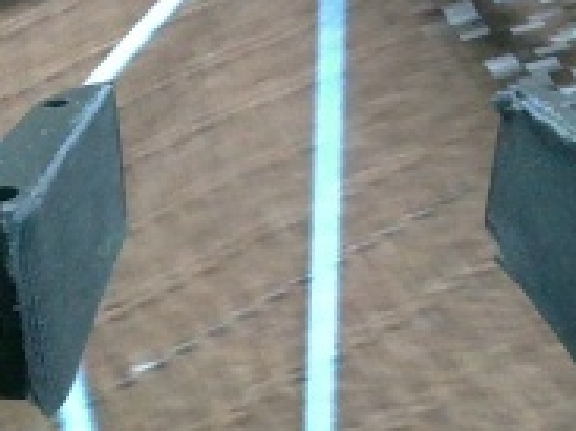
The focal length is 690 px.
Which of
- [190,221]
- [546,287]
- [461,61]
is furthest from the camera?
[461,61]

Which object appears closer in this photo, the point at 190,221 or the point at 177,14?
the point at 190,221

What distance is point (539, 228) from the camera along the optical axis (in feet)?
0.34

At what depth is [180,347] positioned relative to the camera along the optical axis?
22.6cm

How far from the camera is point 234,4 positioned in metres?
0.29

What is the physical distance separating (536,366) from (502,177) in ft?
0.44

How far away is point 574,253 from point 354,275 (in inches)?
5.78

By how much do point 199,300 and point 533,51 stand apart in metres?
0.15

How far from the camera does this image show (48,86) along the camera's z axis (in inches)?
10.51

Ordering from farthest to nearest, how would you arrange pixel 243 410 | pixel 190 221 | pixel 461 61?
pixel 461 61 > pixel 190 221 > pixel 243 410

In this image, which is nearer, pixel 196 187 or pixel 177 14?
pixel 196 187

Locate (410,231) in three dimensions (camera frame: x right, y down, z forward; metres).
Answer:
(0.044, 0.006, 0.249)

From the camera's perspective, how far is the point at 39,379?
84mm

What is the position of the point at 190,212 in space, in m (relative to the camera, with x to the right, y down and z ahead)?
(-0.036, -0.001, 0.248)

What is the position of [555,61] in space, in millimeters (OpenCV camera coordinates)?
(94, -54, 242)

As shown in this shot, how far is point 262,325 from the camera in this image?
231 millimetres

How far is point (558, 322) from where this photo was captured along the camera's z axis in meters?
0.10

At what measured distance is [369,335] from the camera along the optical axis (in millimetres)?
231

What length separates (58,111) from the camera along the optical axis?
10.0cm

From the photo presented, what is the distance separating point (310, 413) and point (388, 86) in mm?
132

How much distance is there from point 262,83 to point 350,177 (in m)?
0.05

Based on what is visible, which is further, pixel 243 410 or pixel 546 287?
pixel 243 410

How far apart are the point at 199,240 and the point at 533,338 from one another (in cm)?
11.9
